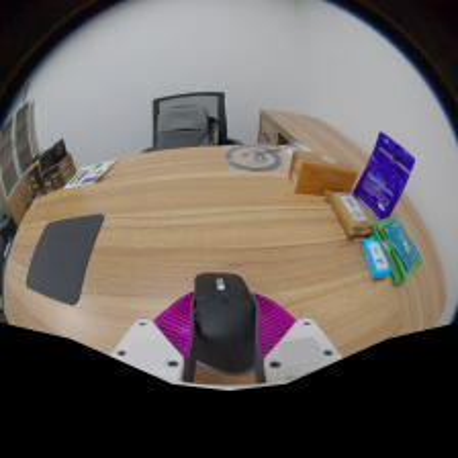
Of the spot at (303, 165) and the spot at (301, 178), the spot at (301, 178) is lower.
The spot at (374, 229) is 24 millimeters above the table.
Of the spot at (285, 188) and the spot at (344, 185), the spot at (285, 188) is lower.
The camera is 221 millimeters above the table.
